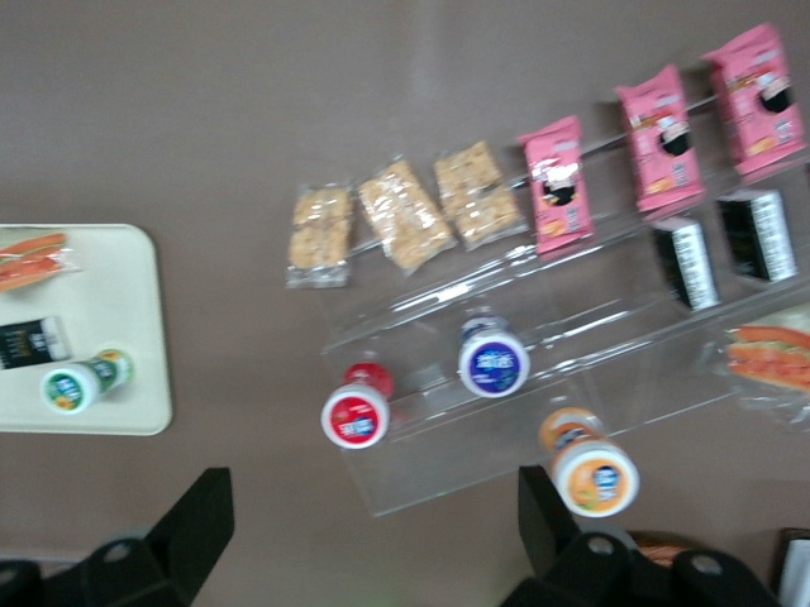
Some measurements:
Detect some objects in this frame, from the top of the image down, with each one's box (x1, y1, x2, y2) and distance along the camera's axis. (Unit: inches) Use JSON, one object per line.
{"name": "pink snack bag", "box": [704, 24, 806, 175], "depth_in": 17.3}
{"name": "pink snack bag", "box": [615, 64, 704, 211], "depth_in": 17.9}
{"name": "clear acrylic display rack", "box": [319, 99, 810, 515], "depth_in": 21.8}
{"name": "pink snack bag", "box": [518, 116, 594, 254], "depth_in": 18.3}
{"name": "cracker packet", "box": [434, 142, 528, 250], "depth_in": 19.6}
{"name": "cracker packet", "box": [357, 159, 457, 276], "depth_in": 20.1}
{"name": "cracker packet", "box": [286, 186, 353, 288], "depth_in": 20.4}
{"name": "white tray", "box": [0, 224, 172, 435], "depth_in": 23.2}
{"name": "wrapped sandwich", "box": [726, 304, 810, 392], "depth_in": 14.4}
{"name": "white bottle red cap", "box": [321, 362, 394, 449], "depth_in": 16.5}
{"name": "orange and white bottle", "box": [539, 407, 639, 517], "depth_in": 13.7}

